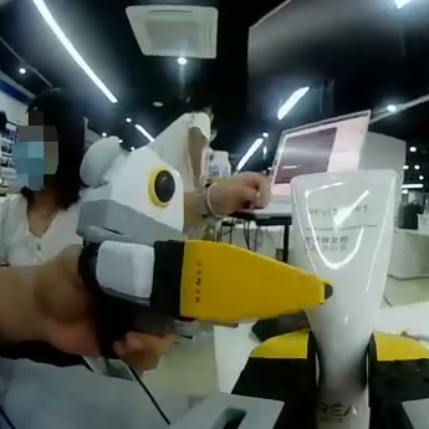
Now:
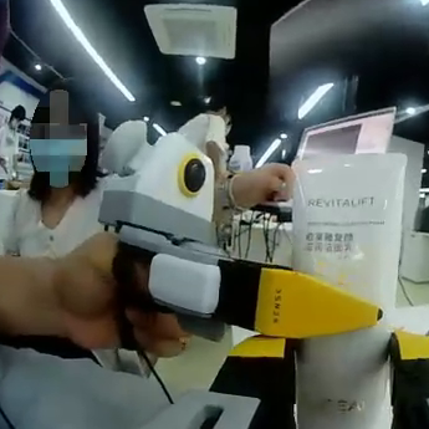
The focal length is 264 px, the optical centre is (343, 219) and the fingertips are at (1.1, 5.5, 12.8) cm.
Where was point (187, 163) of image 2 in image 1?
[156, 175]
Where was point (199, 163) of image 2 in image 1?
[169, 175]
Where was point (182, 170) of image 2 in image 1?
[152, 182]
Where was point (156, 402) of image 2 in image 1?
[146, 407]
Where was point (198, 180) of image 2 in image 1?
[168, 191]
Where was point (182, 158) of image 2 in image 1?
[151, 171]
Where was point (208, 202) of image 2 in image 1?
[178, 212]
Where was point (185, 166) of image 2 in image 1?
[155, 177]
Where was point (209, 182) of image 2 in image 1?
[179, 193]
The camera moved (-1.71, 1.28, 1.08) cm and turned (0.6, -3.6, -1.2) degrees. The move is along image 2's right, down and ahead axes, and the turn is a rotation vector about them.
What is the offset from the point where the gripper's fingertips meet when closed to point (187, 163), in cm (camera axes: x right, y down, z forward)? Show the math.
Same point in image 1: (156, 175)
Lens distortion: too large to triangulate
Depth by eye ≈ 14.3 cm
Right of the camera ≈ -9.9 cm
Down from the camera ≈ -3.5 cm
Offset = (right, down, depth) − fingertips = (-9.9, -3.5, 14.3) − (1.1, 5.5, 12.8) = (-11.0, -9.0, 1.5) cm
Would the fingertips close on that exact spot? no
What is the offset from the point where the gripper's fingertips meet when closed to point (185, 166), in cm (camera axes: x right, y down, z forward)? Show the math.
Same point in image 1: (155, 177)
Lens distortion: too large to triangulate
Depth by eye ≈ 14.2 cm
Right of the camera ≈ -9.9 cm
Down from the camera ≈ -3.4 cm
Offset = (right, down, depth) − fingertips = (-9.9, -3.4, 14.2) − (1.1, 5.5, 12.8) = (-11.0, -8.9, 1.4) cm
Would the fingertips close on that exact spot? no
